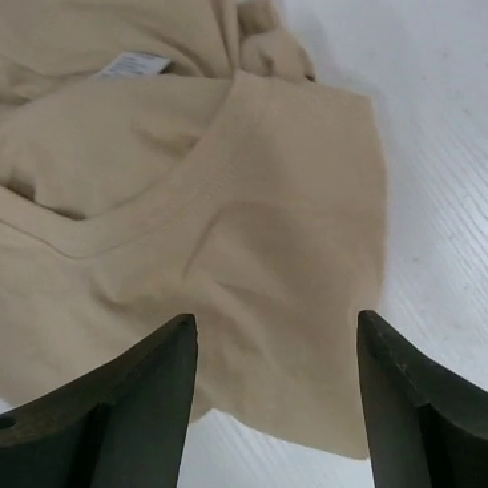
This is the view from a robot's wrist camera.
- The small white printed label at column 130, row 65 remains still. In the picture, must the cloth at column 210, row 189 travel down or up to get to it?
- Up.
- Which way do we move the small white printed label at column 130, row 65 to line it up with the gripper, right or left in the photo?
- Right.
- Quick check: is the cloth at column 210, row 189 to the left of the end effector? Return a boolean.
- True
